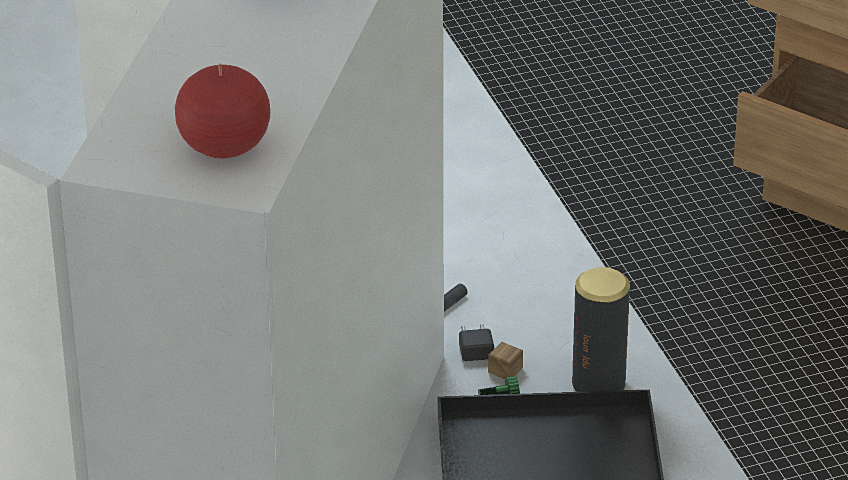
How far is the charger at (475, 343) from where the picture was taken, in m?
The charger at (475, 343) appears at a camera distance of 3.09 m.
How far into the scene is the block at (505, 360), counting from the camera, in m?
The z-distance from the camera to the block at (505, 360) is 3.06 m.
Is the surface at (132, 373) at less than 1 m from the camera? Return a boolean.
False
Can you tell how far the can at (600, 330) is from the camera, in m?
The z-distance from the camera to the can at (600, 330) is 2.99 m.
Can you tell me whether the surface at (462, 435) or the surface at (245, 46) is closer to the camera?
Weighing the surface at (462, 435) against the surface at (245, 46) for camera distance, the nearer is the surface at (245, 46).
